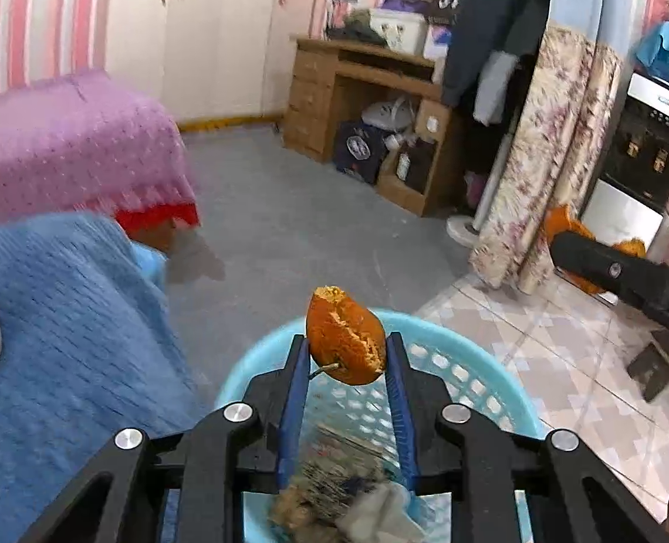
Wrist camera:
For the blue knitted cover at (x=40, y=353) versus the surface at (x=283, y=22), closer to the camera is the blue knitted cover at (x=40, y=353).
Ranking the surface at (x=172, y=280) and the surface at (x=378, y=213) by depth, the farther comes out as the surface at (x=378, y=213).
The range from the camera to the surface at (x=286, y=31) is 2.2 m.
